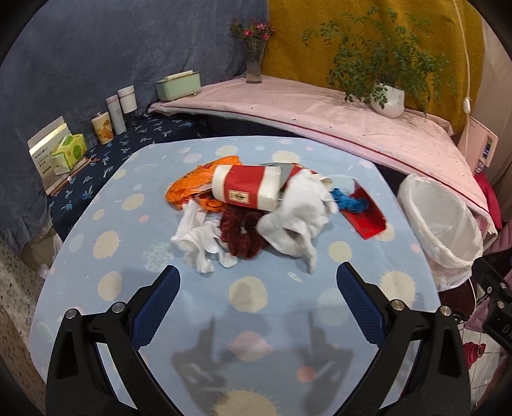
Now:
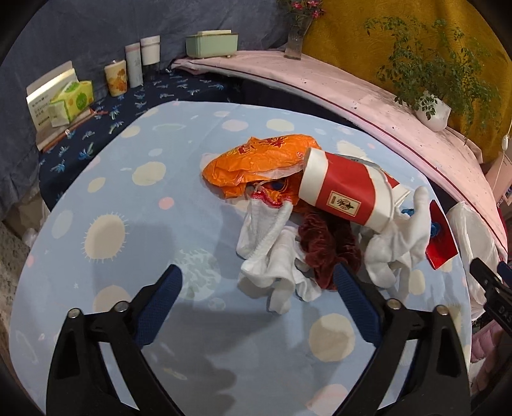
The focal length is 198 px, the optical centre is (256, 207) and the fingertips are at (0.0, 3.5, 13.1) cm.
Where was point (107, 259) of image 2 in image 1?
[108, 257]
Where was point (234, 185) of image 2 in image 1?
[180, 199]
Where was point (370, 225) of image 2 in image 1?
[261, 207]
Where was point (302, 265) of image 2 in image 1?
[221, 242]
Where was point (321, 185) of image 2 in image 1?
[222, 188]
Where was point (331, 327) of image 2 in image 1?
[247, 286]
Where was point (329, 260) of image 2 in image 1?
[231, 235]
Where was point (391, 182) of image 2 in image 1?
[293, 174]
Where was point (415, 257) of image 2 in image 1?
[312, 226]
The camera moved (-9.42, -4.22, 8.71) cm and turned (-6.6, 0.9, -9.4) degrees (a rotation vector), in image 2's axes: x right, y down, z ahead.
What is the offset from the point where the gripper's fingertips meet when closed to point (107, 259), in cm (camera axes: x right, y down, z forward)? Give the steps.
Match in image 1: (108, 257)
Lens distortion: too large to triangulate
Estimated depth ≈ 15.6 cm
Right of the camera ≈ -15.6 cm
Down from the camera ≈ 5.4 cm
Offset = (right, down, depth) - fingertips = (-15.6, 5.4, 15.6) - (0.0, 3.5, 13.1) = (-15.6, 1.9, 2.5) cm
Would the fingertips close on that exact spot? no
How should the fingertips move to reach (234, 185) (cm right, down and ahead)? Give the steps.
Match in image 1: (180, 199)
Lens distortion: too large to triangulate
Estimated depth ≈ 19.5 cm
Right of the camera = (x - centre x) · depth / focal length = (234 - 256) · 19.5 / 198 = -2.2 cm
Down from the camera = (y - centre y) · depth / focal length = (185 - 207) · 19.5 / 198 = -2.2 cm
Offset = (right, down, depth) - fingertips = (-2.2, -2.2, 19.5) - (0.0, 3.5, 13.1) = (-2.2, -5.7, 6.4) cm
Would the fingertips close on that exact spot? no
